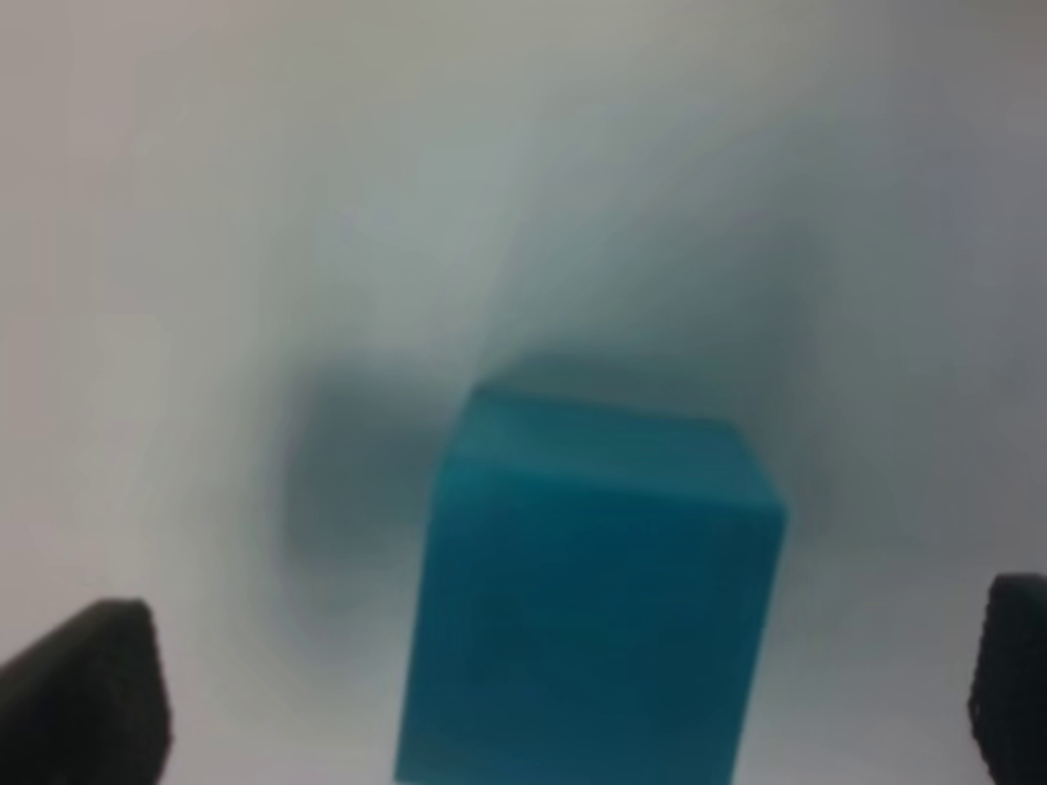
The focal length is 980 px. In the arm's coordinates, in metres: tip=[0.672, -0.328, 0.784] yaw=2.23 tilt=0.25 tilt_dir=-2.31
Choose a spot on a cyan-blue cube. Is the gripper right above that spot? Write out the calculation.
Cyan-blue cube: at (589, 591)
Going straight down, the gripper lands at: (558, 651)
Gap right in the picture ≈ 0.004 m
Gap up in the picture ≈ 0.010 m
Picture right, in the arm's axes = (cos(yaw), sin(yaw)) = (cos(2.23), sin(2.23)) = (-0.612, 0.790)
Picture up, in the arm's axes = (-sin(yaw), cos(yaw)) = (-0.790, -0.612)
Move = gap right * picture right + gap up * picture up = 0.004 * (-0.612, 0.790) + 0.010 * (-0.790, -0.612) = (-0.010, -0.003) m
Target = tip + move = (0.672, -0.328) + (-0.010, -0.003) = (0.662, -0.331) m
Length of the move = sqrt((-0.010)^2 + (-0.003)^2) = 0.010 m
Lined up (within 0.02 m)? 0.010 < 0.02, so yes
